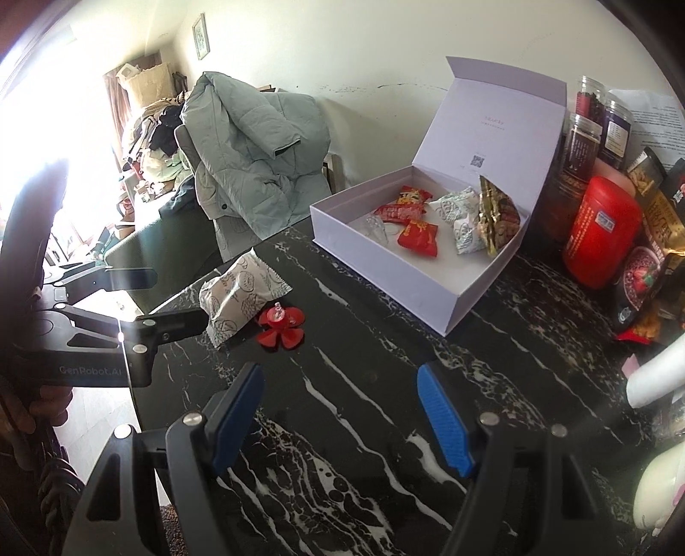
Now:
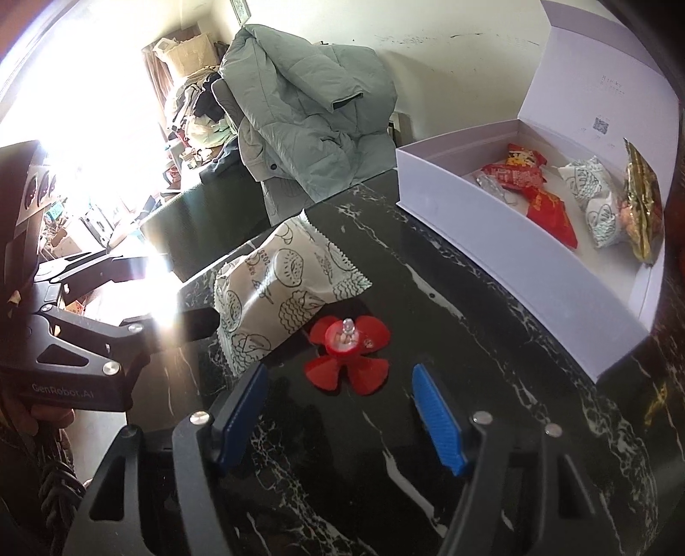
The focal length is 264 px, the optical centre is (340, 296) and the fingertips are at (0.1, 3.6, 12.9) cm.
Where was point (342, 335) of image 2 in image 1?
[276, 314]
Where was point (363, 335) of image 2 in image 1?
[288, 315]
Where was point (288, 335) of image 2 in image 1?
[246, 321]
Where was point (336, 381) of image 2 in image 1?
[274, 342]
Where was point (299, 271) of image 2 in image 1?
[252, 283]
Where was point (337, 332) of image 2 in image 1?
[273, 313]
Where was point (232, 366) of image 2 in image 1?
[214, 341]
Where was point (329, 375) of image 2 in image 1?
[270, 339]
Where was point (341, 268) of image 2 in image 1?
[275, 281]
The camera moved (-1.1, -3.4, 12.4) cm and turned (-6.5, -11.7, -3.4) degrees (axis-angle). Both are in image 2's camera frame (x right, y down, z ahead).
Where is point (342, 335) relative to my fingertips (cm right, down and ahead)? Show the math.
Match in image 1: (276, 314)
Lens distortion: small
Corrected for the turn = (276, 314) rotated by (6.5, 11.7, 3.4) degrees = (331, 282)
Disparity in y = 282 - 335 = -53 px
Pixels from centre = 282 - 296 = -14 px
Depth = (focal length × move down - pixels from centre × move ahead) / disparity = (264 × (-3.4) - (-14) × 12.4) / (-53) = (-897.6 - (-173.6)) / (-53) = -724 / (-53) = 13.7 cm
Right of the camera = (x - centre x) × depth / focal length = (342 - 340) × 13.7 / 264 = 0.1 cm
Down from the camera = (y - centre y) × depth / focal length = (335 - 296) × 13.7 / 264 = 2.0 cm
From the fingertips = (right, down, depth) - fingertips = (0.1, 2.0, 13.7) - (0.1, 3.6, 12.9) = (0.0, -1.6, 0.8) cm
Is that point where the fingertips would close? maybe
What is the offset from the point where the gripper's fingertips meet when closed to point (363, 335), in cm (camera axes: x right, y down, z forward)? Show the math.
Match in image 1: (288, 315)
Lens distortion: small
Corrected for the turn = (288, 315) rotated by (6.5, 11.7, 3.4) degrees = (342, 283)
Disparity in y = 283 - 335 = -52 px
Pixels from centre = 283 - 296 = -13 px
Depth = (focal length × move down - pixels from centre × move ahead) / disparity = (264 × (-3.4) - (-13) × 12.4) / (-52) = (-897.6 - (-161.2)) / (-52) = -736.4 / (-52) = 14.2 cm
Right of the camera = (x - centre x) × depth / focal length = (363 - 340) × 14.2 / 264 = 1.2 cm
Down from the camera = (y - centre y) × depth / focal length = (335 - 296) × 14.2 / 264 = 2.1 cm
From the fingertips = (right, down, depth) - fingertips = (1.2, 2.1, 14.2) - (0.1, 3.6, 12.9) = (1.1, -1.5, 1.3) cm
Is that point where the fingertips would close? no
